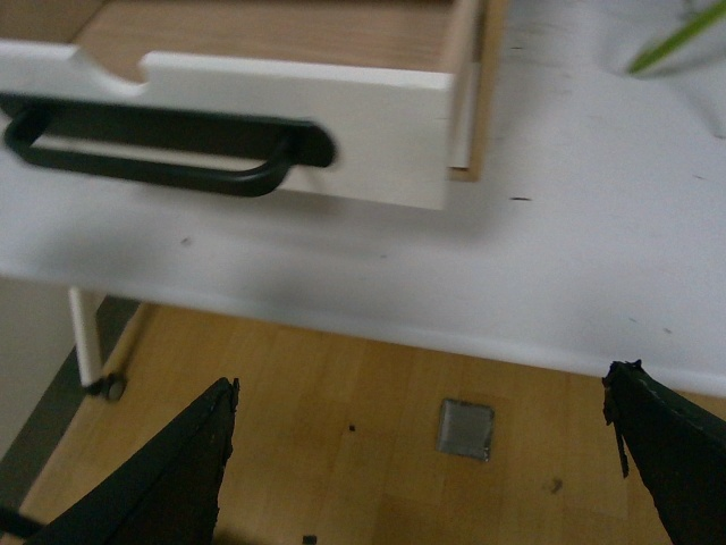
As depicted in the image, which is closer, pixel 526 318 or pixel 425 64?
pixel 425 64

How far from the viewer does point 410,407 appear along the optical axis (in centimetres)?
108.6

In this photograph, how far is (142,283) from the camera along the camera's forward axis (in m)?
0.38

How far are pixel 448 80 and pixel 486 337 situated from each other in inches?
7.90

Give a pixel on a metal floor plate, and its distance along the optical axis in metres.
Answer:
(465, 428), 1.042 metres

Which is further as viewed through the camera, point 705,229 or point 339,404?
point 339,404

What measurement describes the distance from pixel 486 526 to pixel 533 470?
0.16 m

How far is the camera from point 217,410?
9.0cm

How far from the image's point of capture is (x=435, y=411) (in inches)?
42.24

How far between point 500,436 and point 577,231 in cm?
78.3

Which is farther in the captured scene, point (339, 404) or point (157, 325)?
point (157, 325)

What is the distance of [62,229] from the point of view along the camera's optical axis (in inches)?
16.78

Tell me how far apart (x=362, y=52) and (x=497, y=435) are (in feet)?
3.08

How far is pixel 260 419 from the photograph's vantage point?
1115 millimetres

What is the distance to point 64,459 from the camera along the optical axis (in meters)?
1.13

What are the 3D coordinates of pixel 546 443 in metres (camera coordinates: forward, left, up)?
(1.004, -0.408, -0.370)

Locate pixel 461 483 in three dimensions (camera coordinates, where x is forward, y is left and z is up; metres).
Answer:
(0.985, -0.214, -0.449)

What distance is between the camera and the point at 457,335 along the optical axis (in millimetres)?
331
